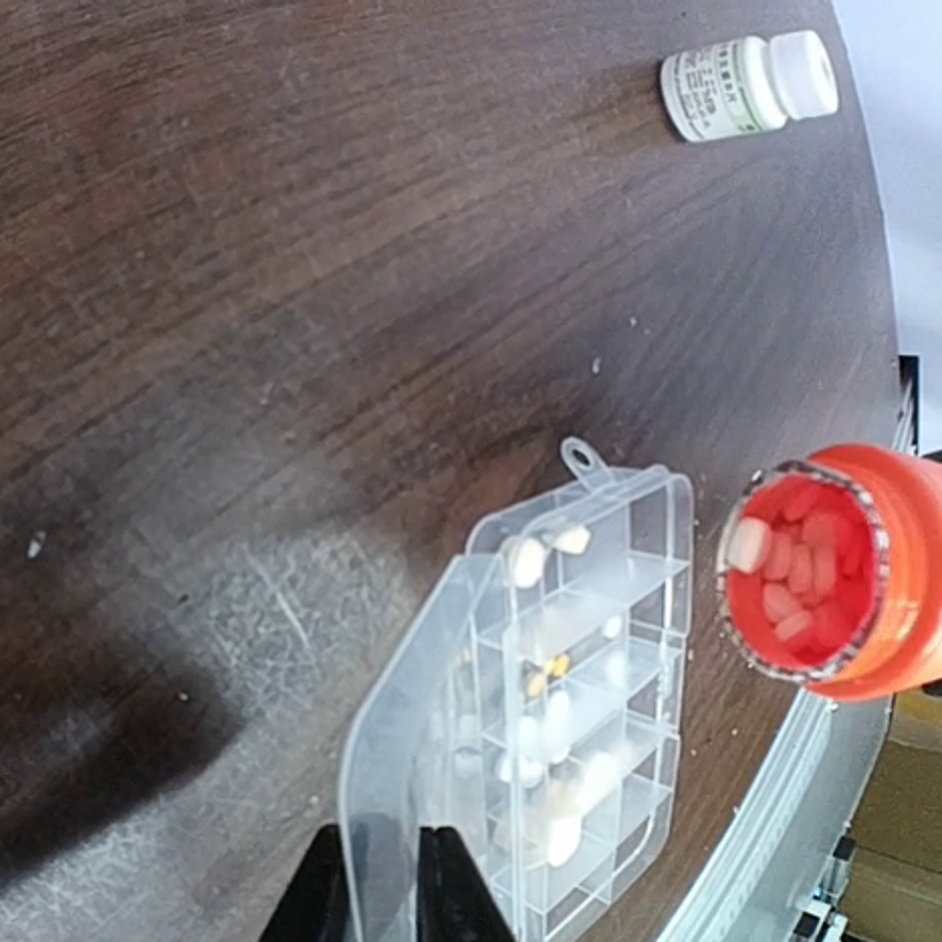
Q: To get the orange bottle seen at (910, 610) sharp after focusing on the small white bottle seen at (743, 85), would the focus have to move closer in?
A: yes
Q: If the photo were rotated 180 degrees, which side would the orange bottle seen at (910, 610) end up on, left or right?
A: left
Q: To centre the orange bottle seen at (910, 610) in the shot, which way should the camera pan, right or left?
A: right
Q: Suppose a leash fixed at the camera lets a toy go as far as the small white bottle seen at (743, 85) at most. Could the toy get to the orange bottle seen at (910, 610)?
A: yes
